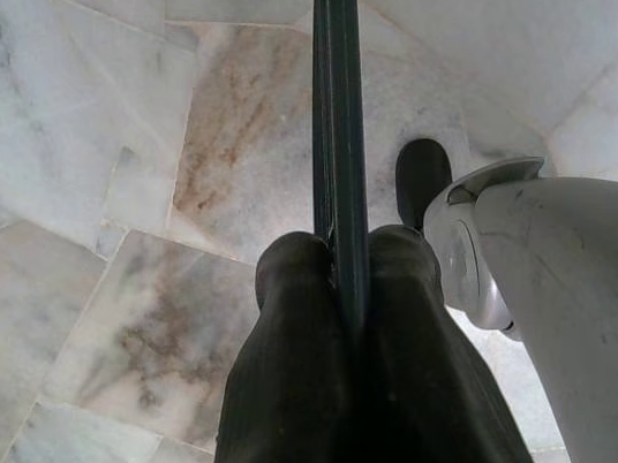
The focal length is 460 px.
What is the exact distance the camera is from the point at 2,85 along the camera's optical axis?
64.7cm

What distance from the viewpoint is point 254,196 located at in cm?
63.2

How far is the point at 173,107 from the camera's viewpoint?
622 mm

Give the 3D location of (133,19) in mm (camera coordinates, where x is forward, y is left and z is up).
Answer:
(607, 234, 283)

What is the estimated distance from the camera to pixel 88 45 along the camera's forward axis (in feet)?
2.037

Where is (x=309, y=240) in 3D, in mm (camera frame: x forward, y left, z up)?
(88, 0, -2)

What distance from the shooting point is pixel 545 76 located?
0.566m

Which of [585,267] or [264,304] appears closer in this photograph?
[264,304]

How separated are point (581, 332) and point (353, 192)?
0.371 feet

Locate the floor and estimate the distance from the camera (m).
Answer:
(74, 190), 0.661 m

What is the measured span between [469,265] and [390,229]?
24.0 centimetres

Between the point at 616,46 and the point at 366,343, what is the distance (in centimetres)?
64.9

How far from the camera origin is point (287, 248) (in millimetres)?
85

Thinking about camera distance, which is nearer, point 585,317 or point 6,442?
point 585,317

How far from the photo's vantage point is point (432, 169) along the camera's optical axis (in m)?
0.573

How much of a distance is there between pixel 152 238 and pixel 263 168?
0.193 meters

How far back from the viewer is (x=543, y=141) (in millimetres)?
579

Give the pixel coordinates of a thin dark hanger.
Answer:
(333, 98)

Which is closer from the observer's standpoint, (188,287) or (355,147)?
(355,147)
